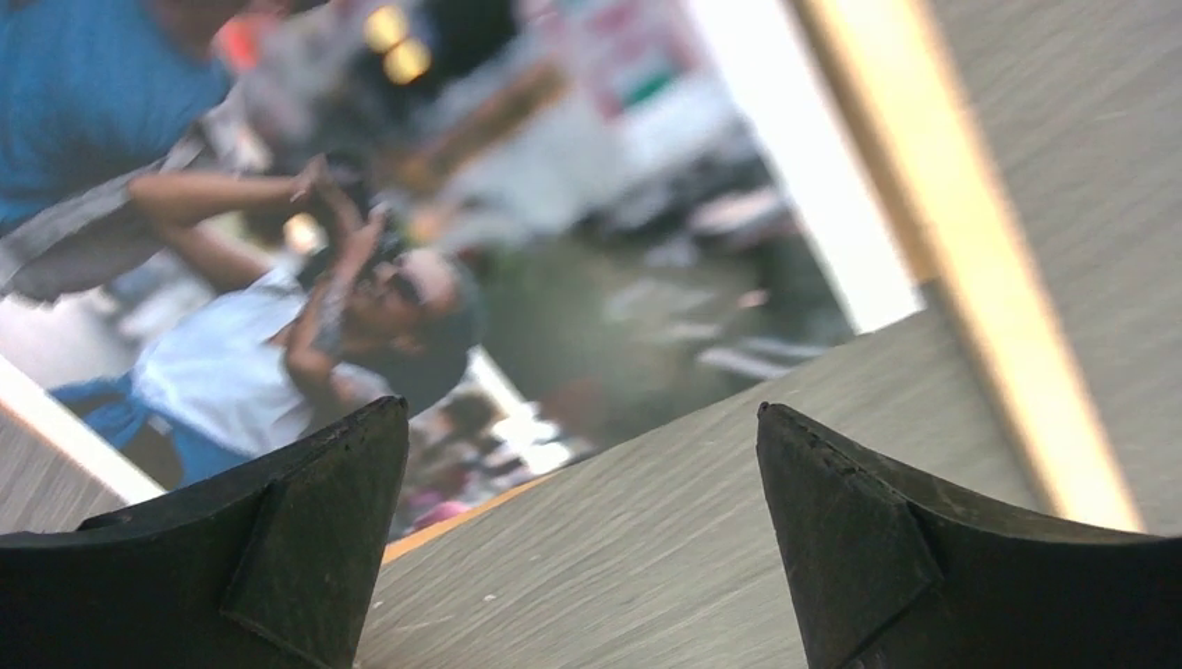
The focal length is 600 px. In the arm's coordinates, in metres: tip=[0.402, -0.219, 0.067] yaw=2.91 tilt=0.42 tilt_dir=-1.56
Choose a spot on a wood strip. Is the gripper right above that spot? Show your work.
Wood strip: pixel (876, 38)
Where the gripper would land: (597, 332)
Offset right in the picture ≈ 0.066 m
Offset up in the picture ≈ 0.083 m
Picture right, in the arm's axes = (cos(yaw), sin(yaw)) = (cos(2.91), sin(2.91)) = (-0.973, 0.230)
Picture up, in the arm's axes = (-sin(yaw), cos(yaw)) = (-0.230, -0.973)
Move = offset right · picture right + offset up · picture up = 0.066 · (-0.973, 0.230) + 0.083 · (-0.230, -0.973) = (-0.083, -0.066) m
Target = tip + move = (0.402, -0.219) + (-0.083, -0.066) = (0.319, -0.285) m
Length of the move = √((-0.083)² + (-0.066)²) = 0.106 m
Lined up (within 0.02 m)? 0.106 ≥ 0.02, so no
